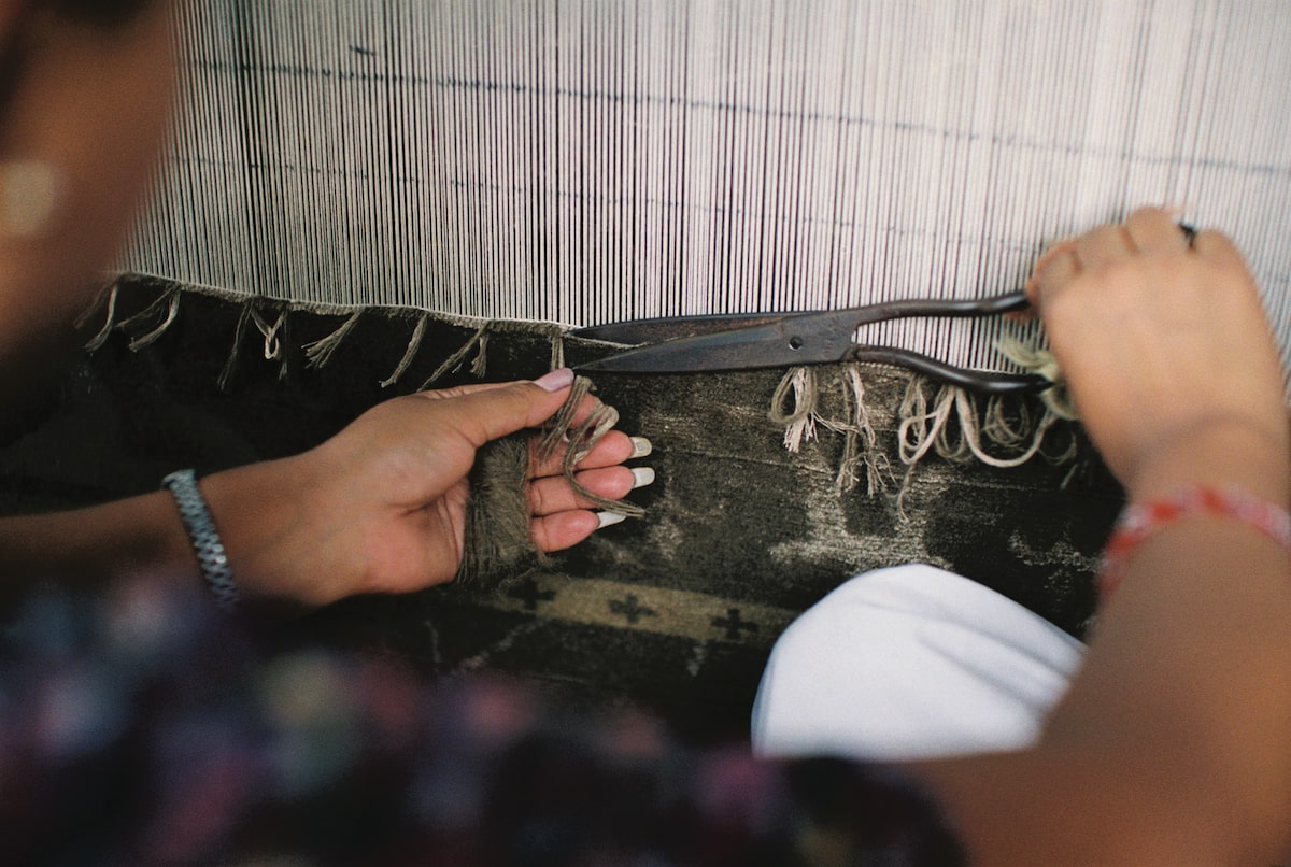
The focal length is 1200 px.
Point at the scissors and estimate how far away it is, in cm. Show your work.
Pixel: (802, 342)
Opposite edges: (573, 335), (1050, 381)
Size in the image = √((1050 - 573)² + (381 - 335)²) = 479 px
Real size ≈ 19.3 cm
Distance = focal length · real size / size in the image = 1200 · 19.3 / 479 = 48.4 cm
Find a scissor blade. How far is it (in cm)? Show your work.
Pixel: (734, 349)
Opposite edges: (581, 367), (850, 336)
Size in the image = √((850 - 581)² + (367 - 336)²) = 271 px
Real size ≈ 10.9 cm
Distance = focal length · real size / size in the image = 1200 · 10.9 / 271 = 48.3 cm
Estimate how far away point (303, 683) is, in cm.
31.6
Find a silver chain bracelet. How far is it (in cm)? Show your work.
Pixel: (202, 537)
Opposite edges: (176, 470), (231, 610)
Size in the image = √((231 - 176)² + (610 - 470)²) = 150 px
Real size ≈ 6.0 cm
Distance = focal length · real size / size in the image = 1200 · 6.0 / 150 = 48.0 cm
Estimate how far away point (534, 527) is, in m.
0.534
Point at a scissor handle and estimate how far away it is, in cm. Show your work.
Pixel: (951, 370)
Opposite edges: (848, 350), (1050, 386)
Size in the image = √((1050 - 848)² + (386 - 350)²) = 205 px
Real size ≈ 8.1 cm
Distance = focal length · real size / size in the image = 1200 · 8.1 / 205 = 47.4 cm
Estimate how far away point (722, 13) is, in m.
0.449
